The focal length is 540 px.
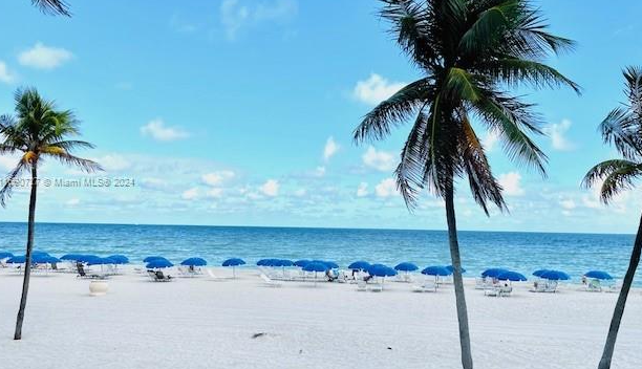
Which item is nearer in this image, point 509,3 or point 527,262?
point 509,3

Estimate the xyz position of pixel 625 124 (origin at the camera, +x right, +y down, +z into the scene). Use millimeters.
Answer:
(4915, -972, 8647)

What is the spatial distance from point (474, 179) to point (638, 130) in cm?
270

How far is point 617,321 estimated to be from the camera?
28.1 feet

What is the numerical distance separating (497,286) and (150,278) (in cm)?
1794

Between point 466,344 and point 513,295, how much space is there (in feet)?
56.6

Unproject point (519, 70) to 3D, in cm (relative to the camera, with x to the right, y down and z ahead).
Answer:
(324, -185, 875)

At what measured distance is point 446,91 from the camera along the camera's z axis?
8311mm

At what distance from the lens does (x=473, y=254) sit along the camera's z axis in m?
78.8

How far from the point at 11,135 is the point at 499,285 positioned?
21047mm

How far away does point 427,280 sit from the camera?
30330 mm

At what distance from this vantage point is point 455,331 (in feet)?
50.3

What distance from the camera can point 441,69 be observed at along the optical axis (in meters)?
9.14

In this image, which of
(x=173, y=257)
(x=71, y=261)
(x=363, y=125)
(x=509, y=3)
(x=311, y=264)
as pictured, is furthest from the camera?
(x=173, y=257)

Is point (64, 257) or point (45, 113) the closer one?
point (45, 113)

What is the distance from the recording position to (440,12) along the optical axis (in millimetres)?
8845

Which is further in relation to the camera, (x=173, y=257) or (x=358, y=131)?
(x=173, y=257)

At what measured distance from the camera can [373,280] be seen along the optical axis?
29551 millimetres

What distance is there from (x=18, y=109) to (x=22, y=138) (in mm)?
689

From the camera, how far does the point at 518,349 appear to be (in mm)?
13026

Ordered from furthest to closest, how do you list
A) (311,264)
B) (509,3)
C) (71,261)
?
(71,261)
(311,264)
(509,3)

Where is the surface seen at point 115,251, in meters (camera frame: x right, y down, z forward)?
(-27.30, 8.87, 71.89)

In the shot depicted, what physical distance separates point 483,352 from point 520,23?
760 centimetres
